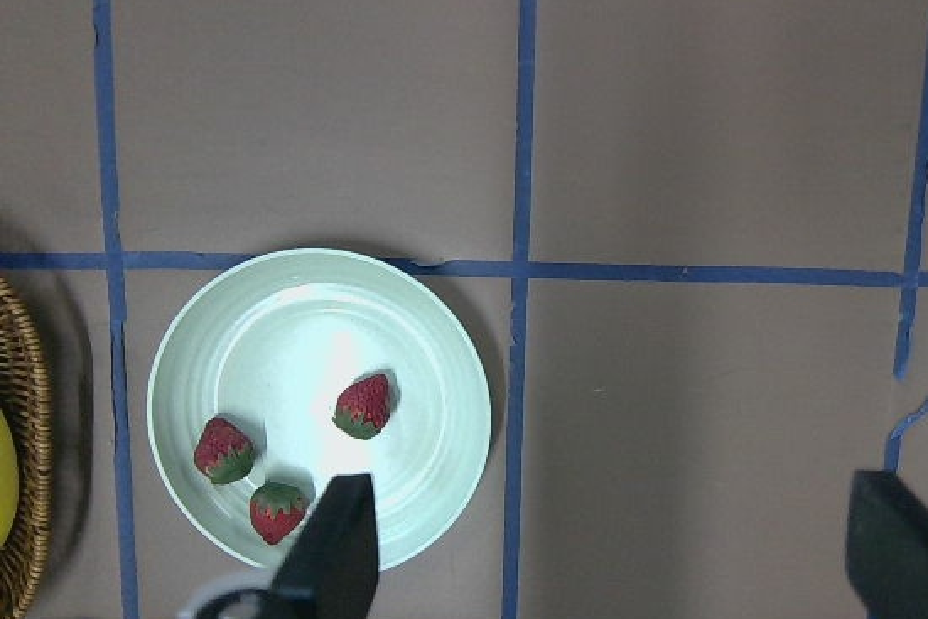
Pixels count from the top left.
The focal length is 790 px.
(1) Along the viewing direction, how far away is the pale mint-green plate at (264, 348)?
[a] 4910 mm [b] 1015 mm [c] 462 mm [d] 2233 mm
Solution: [c] 462 mm
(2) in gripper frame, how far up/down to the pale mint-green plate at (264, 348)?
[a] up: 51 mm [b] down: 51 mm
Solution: [b] down: 51 mm
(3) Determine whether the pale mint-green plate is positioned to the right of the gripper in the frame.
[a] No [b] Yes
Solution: [a] No
